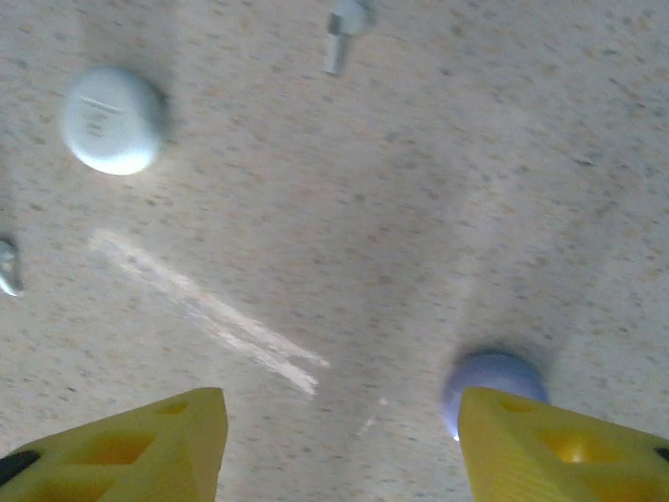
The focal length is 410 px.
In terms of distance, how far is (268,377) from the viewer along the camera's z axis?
0.225 meters

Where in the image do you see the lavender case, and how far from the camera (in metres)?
(491, 379), 0.187 metres

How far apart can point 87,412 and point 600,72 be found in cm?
32.7

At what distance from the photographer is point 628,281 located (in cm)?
18.7

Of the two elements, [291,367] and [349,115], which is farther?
[291,367]

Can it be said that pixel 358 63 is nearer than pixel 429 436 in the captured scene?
Yes

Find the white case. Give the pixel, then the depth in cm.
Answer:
(111,120), 18.8 cm

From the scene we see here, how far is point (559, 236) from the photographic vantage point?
188 mm

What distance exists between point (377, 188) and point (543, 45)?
0.093m

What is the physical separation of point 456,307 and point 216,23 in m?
0.179

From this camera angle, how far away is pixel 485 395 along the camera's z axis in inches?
3.25

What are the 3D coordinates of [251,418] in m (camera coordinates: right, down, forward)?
(-0.048, 0.093, 0.232)

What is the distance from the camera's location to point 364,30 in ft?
0.601

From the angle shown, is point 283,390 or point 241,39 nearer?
point 241,39

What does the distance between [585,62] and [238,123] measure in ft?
0.517

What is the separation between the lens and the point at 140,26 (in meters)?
0.198

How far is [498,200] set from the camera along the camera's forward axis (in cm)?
18.9

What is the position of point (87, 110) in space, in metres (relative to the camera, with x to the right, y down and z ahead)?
(-0.116, -0.067, 0.188)

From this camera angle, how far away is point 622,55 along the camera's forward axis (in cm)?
17.0
